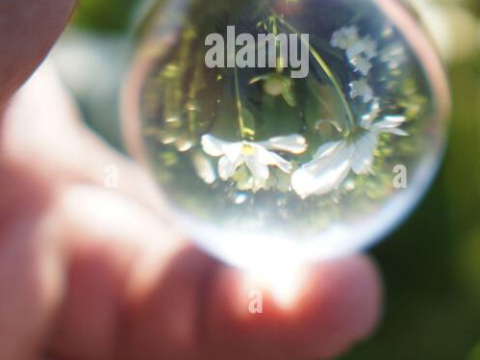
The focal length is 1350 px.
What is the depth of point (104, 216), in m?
0.208
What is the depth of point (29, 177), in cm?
20.6
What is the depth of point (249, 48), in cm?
16.4
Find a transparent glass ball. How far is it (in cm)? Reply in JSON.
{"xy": [285, 108], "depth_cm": 16.2}
